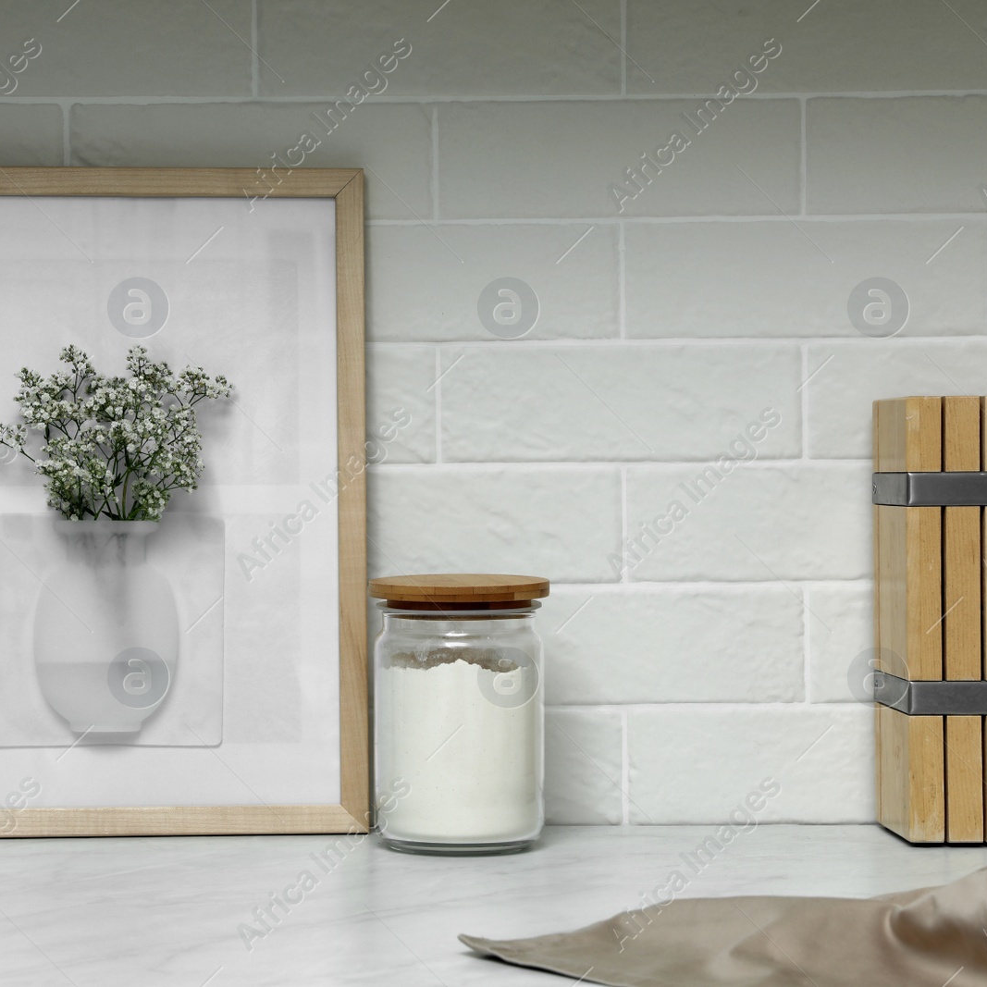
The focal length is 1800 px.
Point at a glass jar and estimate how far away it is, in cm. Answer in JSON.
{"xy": [459, 713], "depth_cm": 91.4}
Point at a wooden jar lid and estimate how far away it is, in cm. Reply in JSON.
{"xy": [459, 591], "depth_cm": 91.8}
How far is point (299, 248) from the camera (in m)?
1.00
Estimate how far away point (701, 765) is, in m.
1.01
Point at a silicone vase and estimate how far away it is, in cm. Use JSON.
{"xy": [106, 629], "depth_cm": 98.2}
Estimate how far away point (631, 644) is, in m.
1.01
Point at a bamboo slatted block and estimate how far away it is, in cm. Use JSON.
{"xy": [906, 624], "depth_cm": 95.2}
